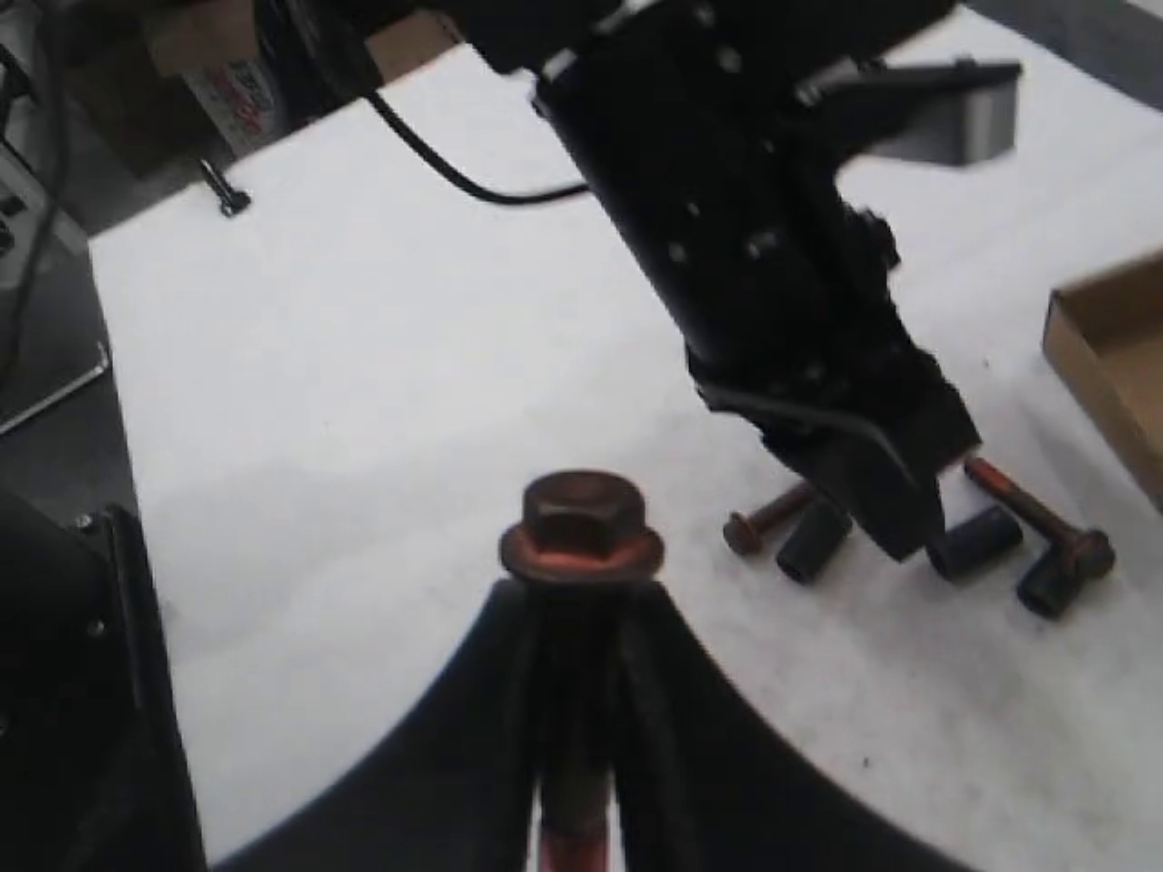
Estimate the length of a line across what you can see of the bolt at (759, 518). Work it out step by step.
True span ≈ 3.7 cm
Opposite edges: (730, 548), (788, 490)
Span in the image = √((788 − 730)² + (548 − 490)²) = 82 px
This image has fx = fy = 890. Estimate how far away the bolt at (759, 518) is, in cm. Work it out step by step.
Depth = focal length × true span / span in the image = 890 × 3.7 / 82 = 40.2 cm
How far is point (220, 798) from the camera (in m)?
0.395
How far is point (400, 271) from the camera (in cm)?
57.0
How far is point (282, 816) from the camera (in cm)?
38.3
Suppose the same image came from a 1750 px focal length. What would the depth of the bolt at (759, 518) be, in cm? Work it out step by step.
Depth = focal length × true span / span in the image = 1750 × 3.7 / 82 = 79.0 cm
